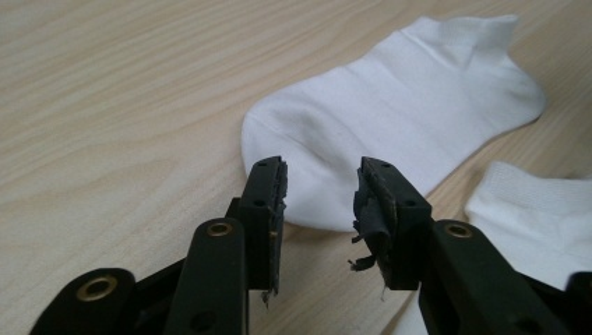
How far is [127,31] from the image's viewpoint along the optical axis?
166 millimetres

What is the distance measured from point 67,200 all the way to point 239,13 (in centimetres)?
13.9

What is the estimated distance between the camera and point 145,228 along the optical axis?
0.115 metres

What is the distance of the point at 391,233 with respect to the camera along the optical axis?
75 millimetres

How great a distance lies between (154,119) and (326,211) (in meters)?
0.089

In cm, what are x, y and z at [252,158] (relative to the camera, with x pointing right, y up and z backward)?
(-1.8, 0.4, -13.0)

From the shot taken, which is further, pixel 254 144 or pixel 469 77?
pixel 469 77

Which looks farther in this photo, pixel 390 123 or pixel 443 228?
pixel 390 123

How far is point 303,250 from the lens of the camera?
4.68 inches

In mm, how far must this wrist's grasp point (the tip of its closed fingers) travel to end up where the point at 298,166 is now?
17

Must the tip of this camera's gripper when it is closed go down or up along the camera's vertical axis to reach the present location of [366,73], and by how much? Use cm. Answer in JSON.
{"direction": "up", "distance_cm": 5.9}

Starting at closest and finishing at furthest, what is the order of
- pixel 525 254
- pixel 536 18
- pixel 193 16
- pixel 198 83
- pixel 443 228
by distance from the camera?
pixel 443 228 → pixel 525 254 → pixel 198 83 → pixel 193 16 → pixel 536 18

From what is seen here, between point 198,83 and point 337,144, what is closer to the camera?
point 337,144

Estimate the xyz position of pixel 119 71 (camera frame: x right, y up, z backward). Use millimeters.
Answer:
(-88, 48, -151)

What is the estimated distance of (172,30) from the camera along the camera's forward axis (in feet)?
0.561

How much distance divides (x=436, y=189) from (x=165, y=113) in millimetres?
132

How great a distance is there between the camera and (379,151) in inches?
5.76

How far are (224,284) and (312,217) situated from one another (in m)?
0.072

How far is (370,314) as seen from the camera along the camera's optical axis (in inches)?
4.33

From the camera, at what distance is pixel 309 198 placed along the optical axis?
119 millimetres

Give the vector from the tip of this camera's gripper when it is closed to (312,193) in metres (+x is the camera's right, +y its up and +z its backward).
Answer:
(-0.004, -0.003, -0.002)

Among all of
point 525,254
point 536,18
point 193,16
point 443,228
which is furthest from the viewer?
point 536,18

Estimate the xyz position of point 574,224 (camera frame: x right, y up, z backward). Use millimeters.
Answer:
(127, -26, -136)

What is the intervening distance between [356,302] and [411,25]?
166mm

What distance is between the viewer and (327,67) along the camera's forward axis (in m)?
0.172

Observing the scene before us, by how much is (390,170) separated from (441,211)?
0.061 meters

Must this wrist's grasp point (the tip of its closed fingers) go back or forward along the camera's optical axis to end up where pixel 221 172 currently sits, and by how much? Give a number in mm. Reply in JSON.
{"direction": "forward", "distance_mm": 18}
